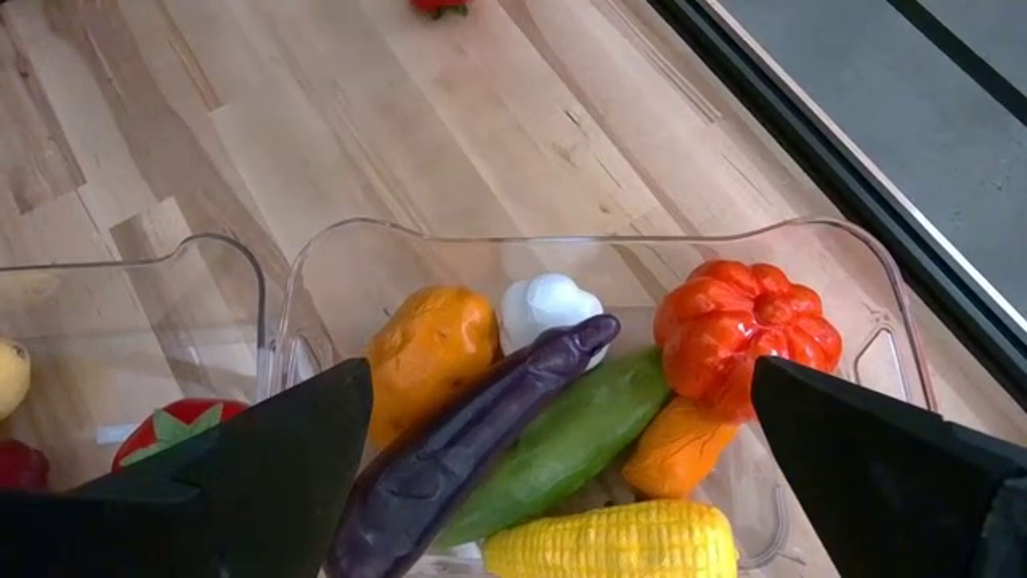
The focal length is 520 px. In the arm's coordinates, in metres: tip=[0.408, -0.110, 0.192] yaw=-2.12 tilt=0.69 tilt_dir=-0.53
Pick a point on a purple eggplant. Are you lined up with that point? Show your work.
Purple eggplant: at (483, 424)
Spot straight below the gripper: (550, 434)
Offset right in the picture ≈ -0.030 m
Offset up in the picture ≈ 0.001 m
Picture right, in the arm's axes = (cos(yaw), sin(yaw)) = (cos(-2.12), sin(-2.12)) = (-0.522, -0.853)
Picture up, in the arm's axes = (-sin(yaw), cos(yaw)) = (0.853, -0.522)
Move = offset right · picture right + offset up · picture up = -0.030 · (-0.522, -0.853) + 0.001 · (0.853, -0.522) = (0.017, 0.025) m
Target = tip + move = (0.408, -0.110) + (0.017, 0.025) = (0.425, -0.085) m
Distance to move = √(0.017² + 0.025²) = 0.030 m
Lined up (within 0.02 m)? 0.030 ≥ 0.02, so no
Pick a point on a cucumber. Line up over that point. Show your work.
Cucumber: at (562, 442)
Spot straight below the gripper: (550, 434)
Offset right in the picture ≈ 0.006 m
Offset up in the picture ≈ -0.004 m
Picture right, in the arm's axes = (cos(yaw), sin(yaw)) = (cos(-2.12), sin(-2.12)) = (-0.522, -0.853)
Picture up, in the arm's axes = (-sin(yaw), cos(yaw)) = (0.853, -0.522)
Move = offset right · picture right + offset up · picture up = 0.006 · (-0.522, -0.853) + (-0.004) · (0.853, -0.522) = (-0.007, -0.003) m
Target = tip + move = (0.408, -0.110) + (-0.007, -0.003) = (0.401, -0.113) m
Distance to move = √((-0.007)² + (-0.003)²) = 0.008 m
Lined up to begin with (within 0.02 m)? 0.008 < 0.02, so yes
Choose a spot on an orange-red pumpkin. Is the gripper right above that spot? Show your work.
Orange-red pumpkin: at (746, 328)
Spot straight below the gripper: (550, 434)
Offset right in the picture ≈ 0.084 m
Offset up in the picture ≈ 0.041 m
Picture right, in the arm's axes = (cos(yaw), sin(yaw)) = (cos(-2.12), sin(-2.12)) = (-0.522, -0.853)
Picture up, in the arm's axes = (-sin(yaw), cos(yaw)) = (0.853, -0.522)
Move = offset right · picture right + offset up · picture up = 0.084 · (-0.522, -0.853) + 0.041 · (0.853, -0.522) = (-0.009, -0.093) m
Target = tip + move = (0.408, -0.110) + (-0.009, -0.093) = (0.399, -0.203) m
Distance to move = √((-0.009)² + (-0.093)²) = 0.093 m
Lined up (within 0.02 m)? 0.093 ≥ 0.02, so no
